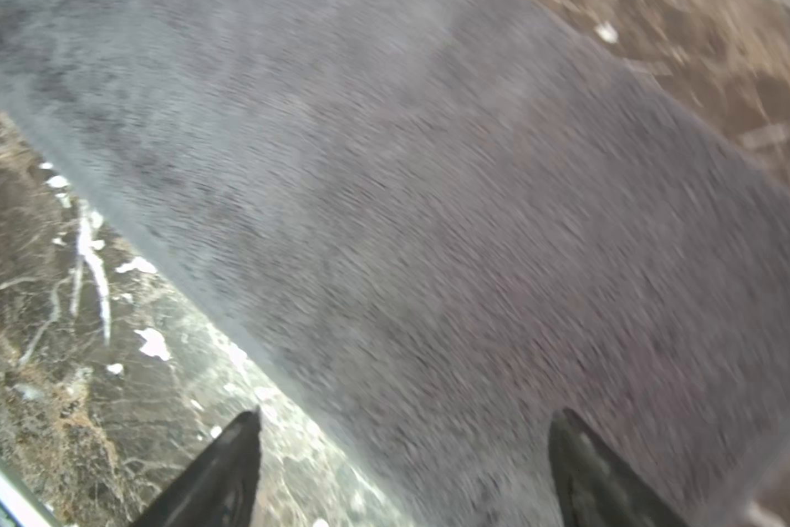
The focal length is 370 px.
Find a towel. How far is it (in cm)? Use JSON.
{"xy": [320, 27], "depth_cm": 19.0}
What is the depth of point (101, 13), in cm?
20.4
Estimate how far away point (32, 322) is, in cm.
19.4
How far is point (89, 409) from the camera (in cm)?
18.8
